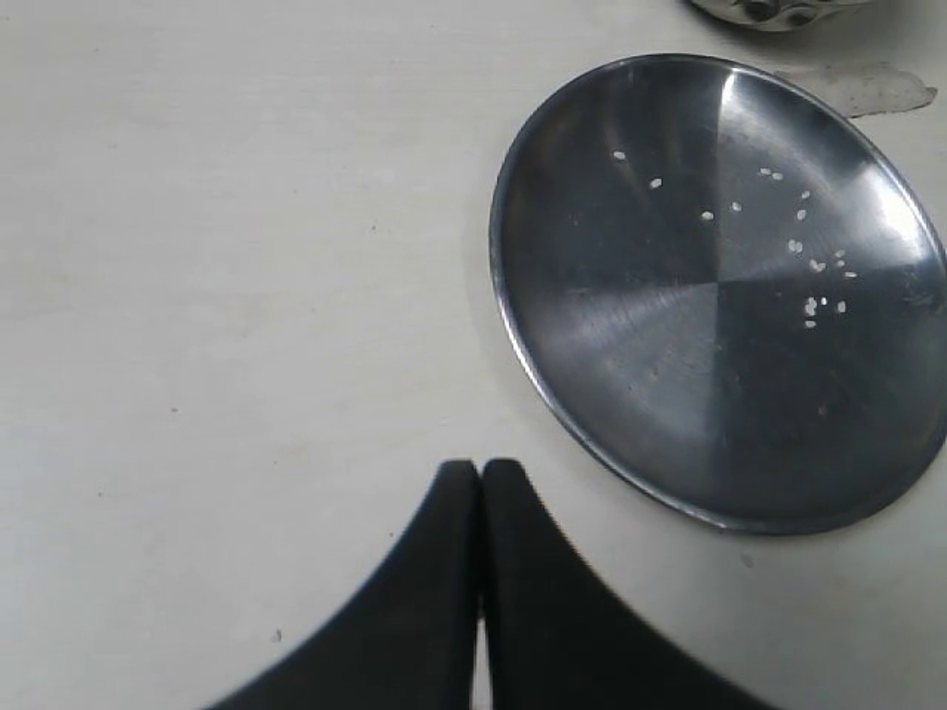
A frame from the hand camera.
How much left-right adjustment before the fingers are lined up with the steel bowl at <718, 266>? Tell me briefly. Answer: For the steel bowl at <718, 266>: 102 millimetres right.
